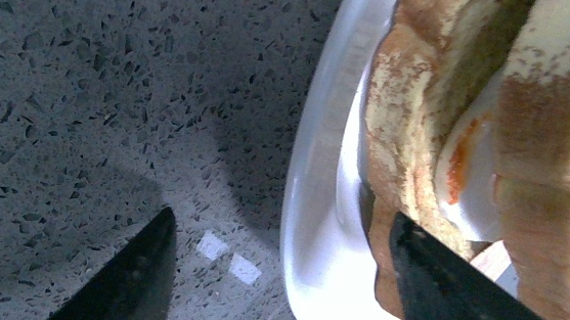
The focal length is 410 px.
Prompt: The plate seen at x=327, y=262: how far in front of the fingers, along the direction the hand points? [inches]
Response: Roughly 0.3in.

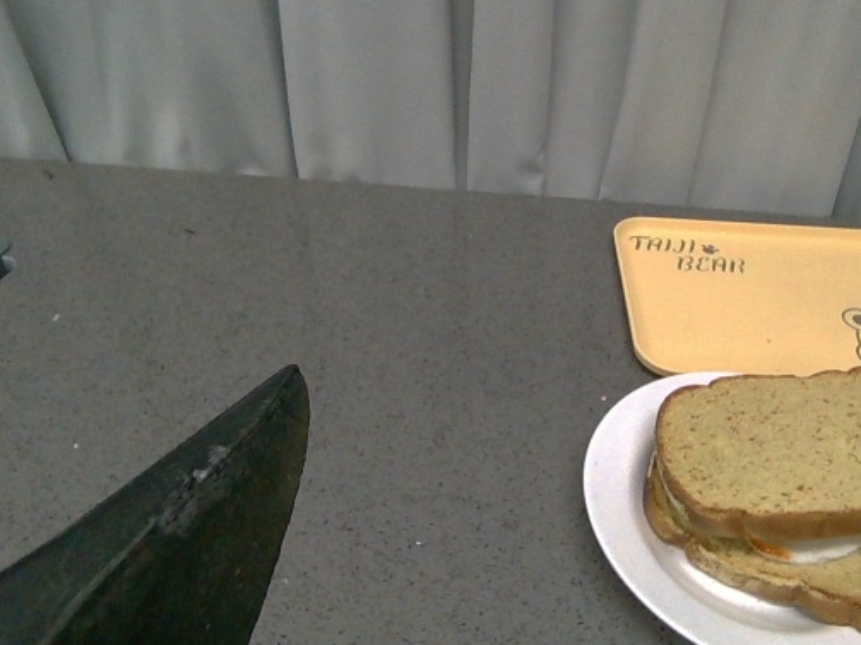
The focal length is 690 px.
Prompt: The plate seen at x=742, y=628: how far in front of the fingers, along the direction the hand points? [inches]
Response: Roughly 4.7in.

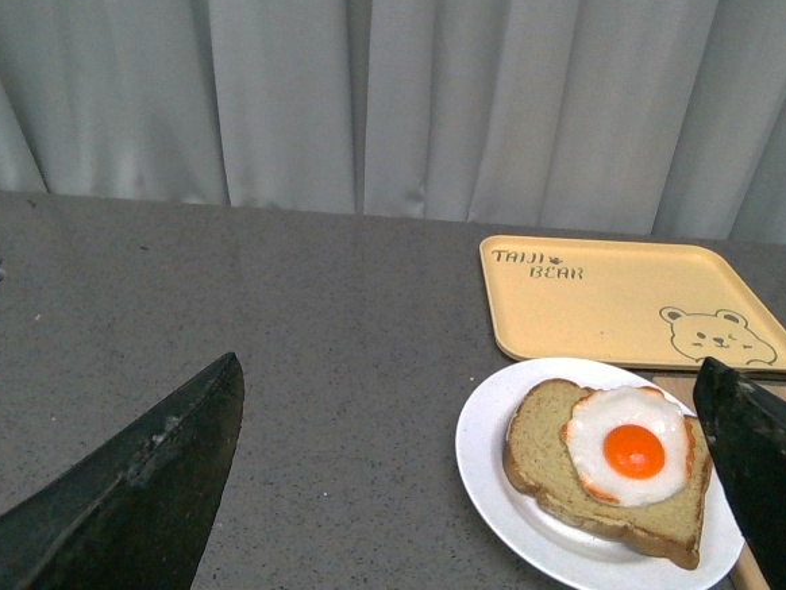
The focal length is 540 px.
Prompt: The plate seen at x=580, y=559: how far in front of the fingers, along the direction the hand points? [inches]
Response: Roughly 4.8in.

